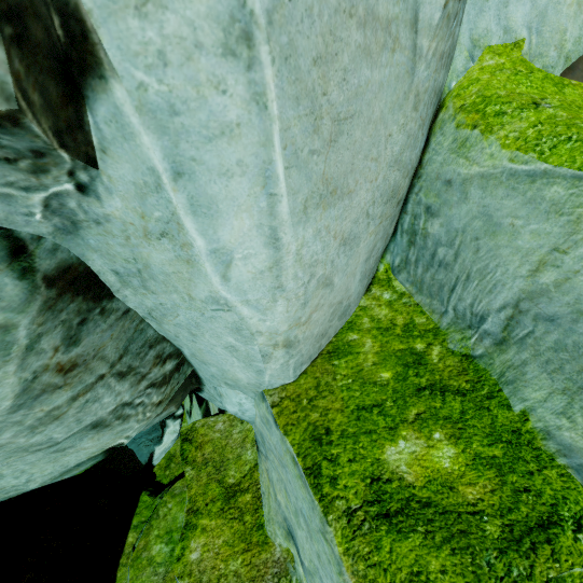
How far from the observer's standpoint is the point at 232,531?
2.08 meters

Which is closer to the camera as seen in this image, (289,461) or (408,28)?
(408,28)

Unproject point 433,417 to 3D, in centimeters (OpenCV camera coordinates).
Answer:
(57, 50, 132)

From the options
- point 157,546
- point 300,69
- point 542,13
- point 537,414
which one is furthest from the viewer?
point 157,546

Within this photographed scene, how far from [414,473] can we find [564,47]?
6.32 ft

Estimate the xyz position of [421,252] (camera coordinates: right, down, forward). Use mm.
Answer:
(641, -184, 1687)

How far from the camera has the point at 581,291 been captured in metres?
1.08

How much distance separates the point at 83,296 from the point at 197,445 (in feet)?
6.10

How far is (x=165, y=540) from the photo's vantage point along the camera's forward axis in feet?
21.9

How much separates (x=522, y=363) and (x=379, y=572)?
35.1 inches

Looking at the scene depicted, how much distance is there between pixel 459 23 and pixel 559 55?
560mm

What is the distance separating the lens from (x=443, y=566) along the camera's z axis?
1.00 metres

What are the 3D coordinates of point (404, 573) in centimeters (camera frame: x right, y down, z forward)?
(35, 88, 101)

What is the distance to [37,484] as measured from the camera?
4.87 ft

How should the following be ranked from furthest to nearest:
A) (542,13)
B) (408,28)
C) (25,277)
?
1. (542,13)
2. (408,28)
3. (25,277)

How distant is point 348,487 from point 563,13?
2.15 meters

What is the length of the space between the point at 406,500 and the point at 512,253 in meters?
0.96

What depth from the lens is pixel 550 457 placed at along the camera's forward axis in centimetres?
116

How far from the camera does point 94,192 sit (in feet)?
3.04

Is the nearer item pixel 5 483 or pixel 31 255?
pixel 31 255

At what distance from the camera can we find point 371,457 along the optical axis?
1.26 metres

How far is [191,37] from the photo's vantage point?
72cm

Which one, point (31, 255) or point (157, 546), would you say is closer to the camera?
point (31, 255)
